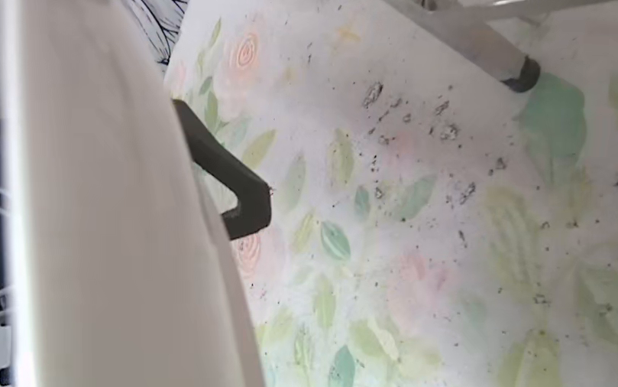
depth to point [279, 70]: 443 millimetres.
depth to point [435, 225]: 297 millimetres.
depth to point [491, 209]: 275 millimetres.
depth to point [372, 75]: 357 millimetres.
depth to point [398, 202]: 320 millimetres.
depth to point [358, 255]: 337 millimetres.
